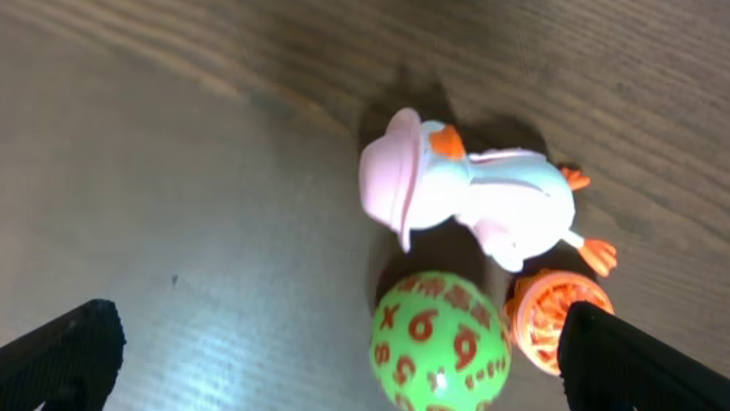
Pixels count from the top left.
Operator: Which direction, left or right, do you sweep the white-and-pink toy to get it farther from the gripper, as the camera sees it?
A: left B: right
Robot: B
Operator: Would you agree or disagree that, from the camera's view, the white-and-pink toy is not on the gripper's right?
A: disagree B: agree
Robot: A
